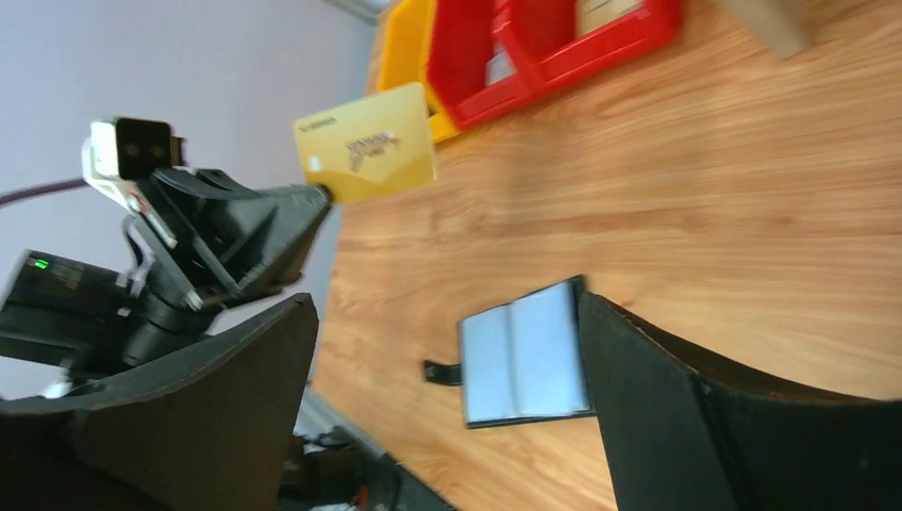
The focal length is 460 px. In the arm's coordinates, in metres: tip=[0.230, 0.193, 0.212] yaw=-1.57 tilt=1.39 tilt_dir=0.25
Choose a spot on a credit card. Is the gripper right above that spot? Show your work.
Credit card: at (365, 141)
Going straight down, the gripper lands at: (732, 360)
Gap right in the image: about -0.073 m
Gap up in the image: about 0.112 m
Image right, in the arm's axes = (cos(yaw), sin(yaw)) = (cos(-1.57), sin(-1.57)) = (0.001, -1.000)
Image up, in the arm's axes = (-sin(yaw), cos(yaw)) = (1.000, 0.001)
Move = gap right * image right + gap up * image up = -0.073 * (0.001, -1.000) + 0.112 * (1.000, 0.001) = (0.112, 0.073) m
Goal = tip + move = (0.230, 0.193) + (0.112, 0.073) = (0.342, 0.266) m
Length of the move = sqrt(0.112^2 + 0.073^2) = 0.134 m
Lined up (within 0.02 m)? 0.134 >= 0.02, so no
